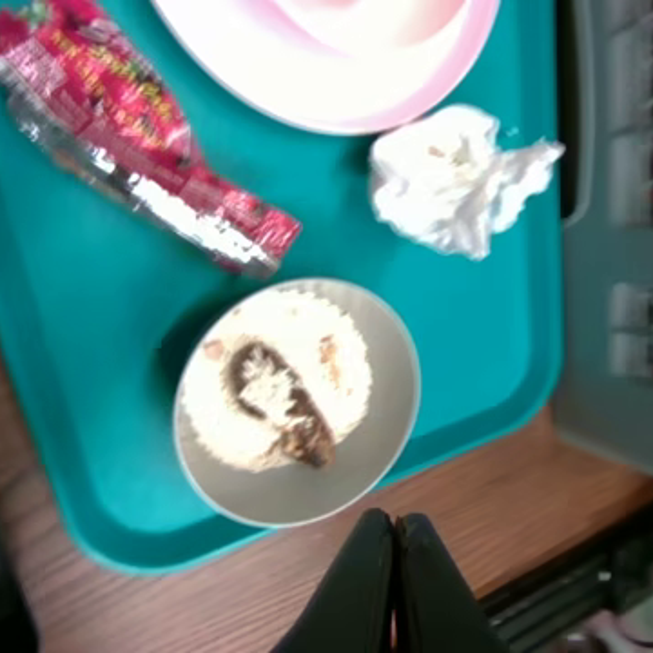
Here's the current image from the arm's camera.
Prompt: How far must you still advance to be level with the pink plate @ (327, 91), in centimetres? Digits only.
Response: 22.6

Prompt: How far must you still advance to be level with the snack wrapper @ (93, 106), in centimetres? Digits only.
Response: 16.3

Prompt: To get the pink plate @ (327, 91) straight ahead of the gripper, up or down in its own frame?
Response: up

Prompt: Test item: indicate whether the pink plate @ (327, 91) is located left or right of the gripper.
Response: left

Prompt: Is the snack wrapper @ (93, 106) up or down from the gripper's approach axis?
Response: up

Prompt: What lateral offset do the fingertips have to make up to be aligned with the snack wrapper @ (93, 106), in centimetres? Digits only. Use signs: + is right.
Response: -11.3

